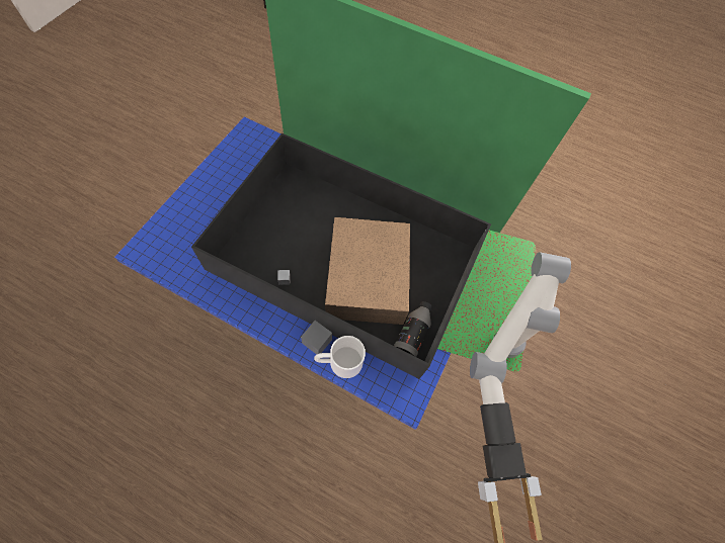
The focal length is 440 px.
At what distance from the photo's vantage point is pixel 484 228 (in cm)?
110.1

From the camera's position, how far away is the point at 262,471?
5.789ft

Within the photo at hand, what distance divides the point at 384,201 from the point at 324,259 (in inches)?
9.23

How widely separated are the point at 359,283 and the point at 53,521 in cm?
160.3

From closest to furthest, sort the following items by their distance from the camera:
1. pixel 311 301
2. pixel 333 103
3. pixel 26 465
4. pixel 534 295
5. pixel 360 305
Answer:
1. pixel 534 295
2. pixel 360 305
3. pixel 311 301
4. pixel 333 103
5. pixel 26 465

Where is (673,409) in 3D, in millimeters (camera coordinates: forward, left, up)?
(1986, -1393, -615)

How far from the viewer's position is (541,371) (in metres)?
2.02

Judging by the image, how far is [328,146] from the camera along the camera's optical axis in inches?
62.57

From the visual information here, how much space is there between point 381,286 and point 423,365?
8.10 inches

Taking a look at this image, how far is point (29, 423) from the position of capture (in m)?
1.78

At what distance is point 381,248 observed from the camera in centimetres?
106.4

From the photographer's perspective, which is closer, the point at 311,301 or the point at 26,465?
the point at 311,301

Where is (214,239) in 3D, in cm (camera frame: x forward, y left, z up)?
(107.6, 36.7, 8.0)

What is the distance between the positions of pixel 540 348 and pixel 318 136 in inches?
55.08

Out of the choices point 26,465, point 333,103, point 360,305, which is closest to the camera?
point 360,305

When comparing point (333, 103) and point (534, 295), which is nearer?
point (534, 295)

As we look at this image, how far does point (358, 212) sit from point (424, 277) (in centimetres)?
25.9

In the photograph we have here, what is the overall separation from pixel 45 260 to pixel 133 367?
2.434 ft

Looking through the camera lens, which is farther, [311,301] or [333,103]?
[333,103]

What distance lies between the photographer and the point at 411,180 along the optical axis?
1.52m

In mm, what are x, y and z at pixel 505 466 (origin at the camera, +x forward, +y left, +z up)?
(821, -266, -363)

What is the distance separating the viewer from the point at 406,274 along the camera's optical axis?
1037 mm

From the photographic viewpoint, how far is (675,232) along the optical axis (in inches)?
95.09
